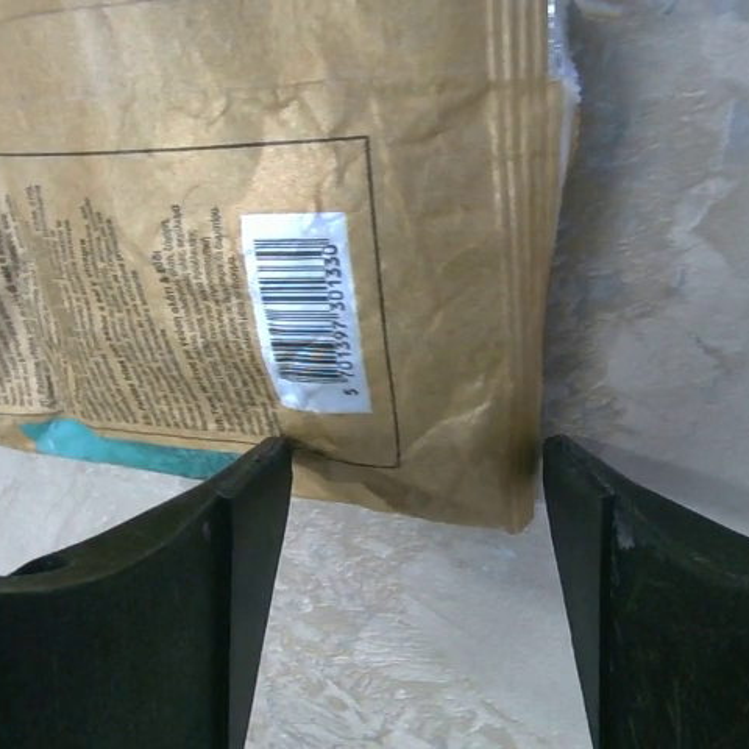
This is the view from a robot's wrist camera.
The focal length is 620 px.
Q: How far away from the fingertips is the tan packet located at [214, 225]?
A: approx. 2.7 inches
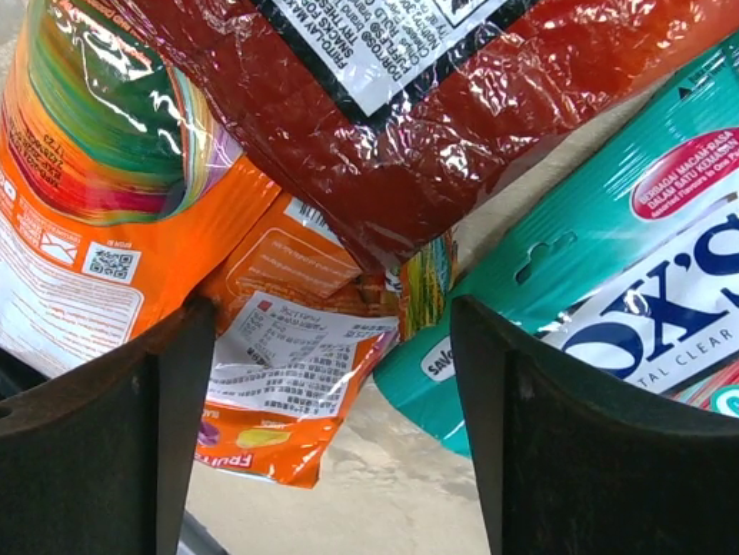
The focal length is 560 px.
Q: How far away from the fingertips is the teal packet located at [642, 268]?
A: approx. 3.1 inches
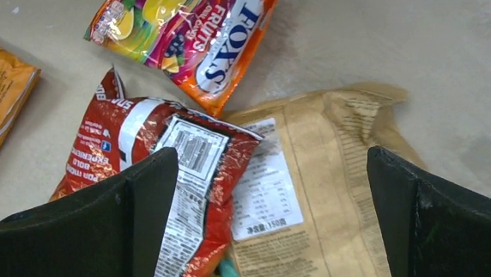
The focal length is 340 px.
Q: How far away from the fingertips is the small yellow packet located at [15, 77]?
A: approx. 11.0 inches
